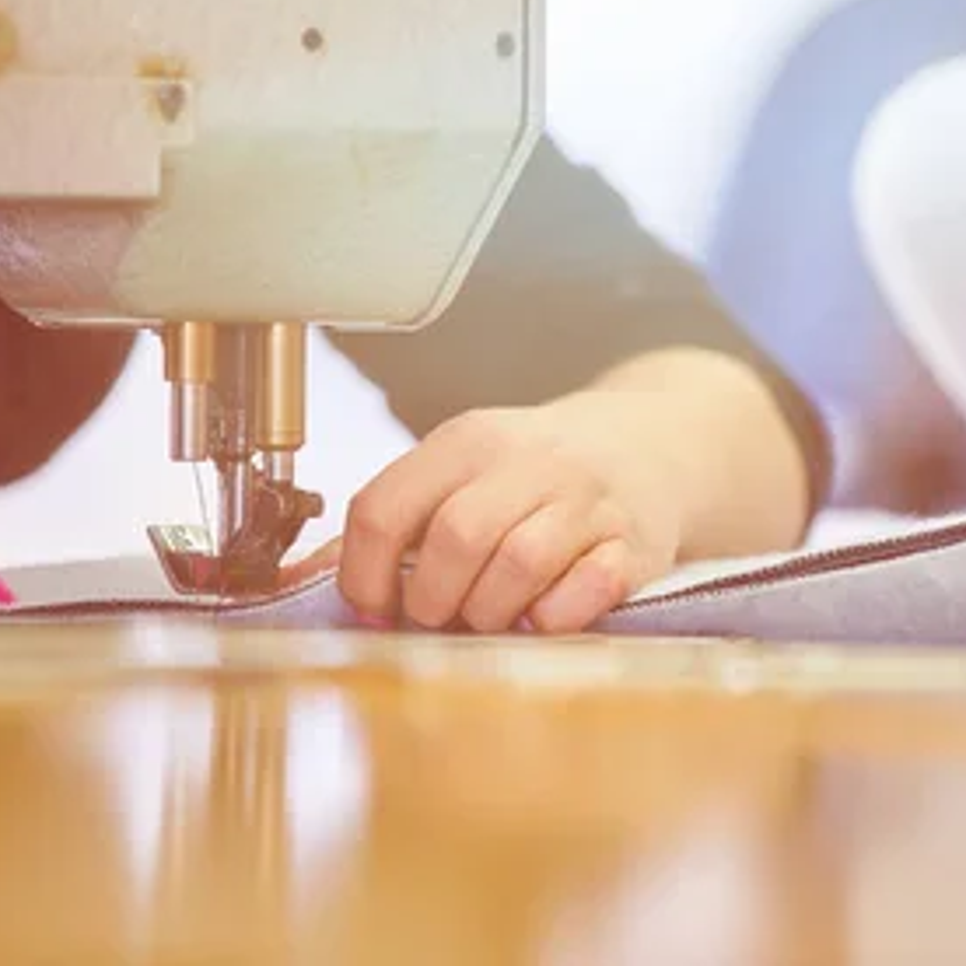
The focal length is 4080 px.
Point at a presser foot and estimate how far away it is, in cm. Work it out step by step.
Position in the image: (243, 547)
Edge pixels: (166, 579), (323, 502)
Apparent span = √((323 − 166)² + (579 − 502)²) = 175 px
Real span ≈ 4.0 cm
Distance = focal length × real span ÷ apparent span = 4080 × 4.0 ÷ 175 = 93.3 cm
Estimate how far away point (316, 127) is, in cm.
87.9
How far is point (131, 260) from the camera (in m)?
0.894
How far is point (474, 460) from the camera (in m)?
0.922
